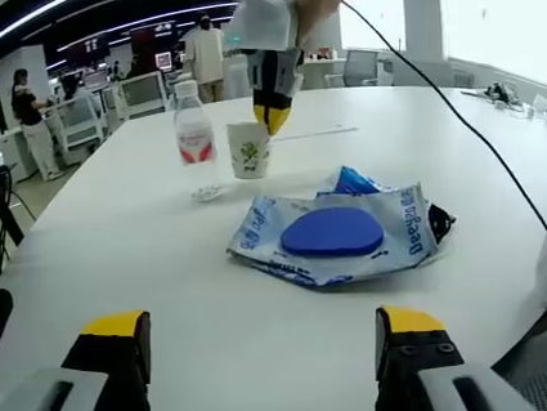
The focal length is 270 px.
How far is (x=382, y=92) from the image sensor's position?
1.080 metres

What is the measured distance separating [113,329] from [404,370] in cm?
10.4

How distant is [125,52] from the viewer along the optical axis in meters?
4.538

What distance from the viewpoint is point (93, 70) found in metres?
2.662

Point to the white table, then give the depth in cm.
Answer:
[269,325], 22.3 cm

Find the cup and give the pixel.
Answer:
(247, 150)

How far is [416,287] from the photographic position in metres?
0.236

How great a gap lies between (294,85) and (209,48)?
2.611m

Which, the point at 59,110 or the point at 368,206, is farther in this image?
the point at 59,110

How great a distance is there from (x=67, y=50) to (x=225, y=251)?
12.976ft

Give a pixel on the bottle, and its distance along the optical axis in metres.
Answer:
[192, 141], 0.352 metres

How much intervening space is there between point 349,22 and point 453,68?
2355mm

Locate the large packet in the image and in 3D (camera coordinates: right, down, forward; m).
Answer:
(339, 236), at (0.069, 0.033, 0.278)

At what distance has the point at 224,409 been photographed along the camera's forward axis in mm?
156

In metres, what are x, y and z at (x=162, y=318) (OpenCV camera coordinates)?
(-0.105, 0.110, 0.229)

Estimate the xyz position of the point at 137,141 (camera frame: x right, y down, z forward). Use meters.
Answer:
(-0.420, -0.196, 0.745)

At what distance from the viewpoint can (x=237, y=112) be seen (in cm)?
88.0

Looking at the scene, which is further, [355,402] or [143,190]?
[143,190]

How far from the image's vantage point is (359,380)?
168 mm

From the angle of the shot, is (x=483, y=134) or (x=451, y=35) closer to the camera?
(x=483, y=134)

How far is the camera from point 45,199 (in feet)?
7.181
